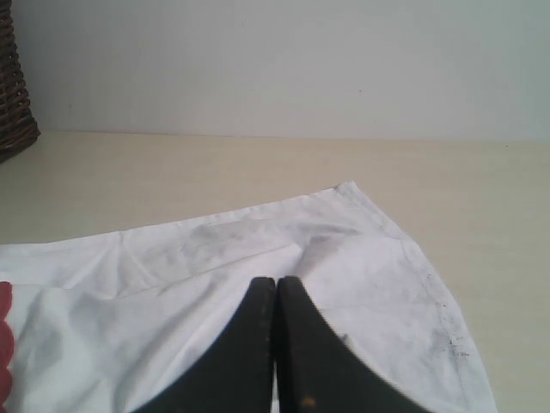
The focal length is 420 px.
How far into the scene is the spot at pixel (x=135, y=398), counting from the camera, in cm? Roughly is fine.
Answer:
Approximately 29 centimeters.
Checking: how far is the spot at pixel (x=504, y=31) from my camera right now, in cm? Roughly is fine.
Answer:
Roughly 56 centimeters from the viewpoint.
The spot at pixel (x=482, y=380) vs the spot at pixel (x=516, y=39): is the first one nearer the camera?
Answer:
yes
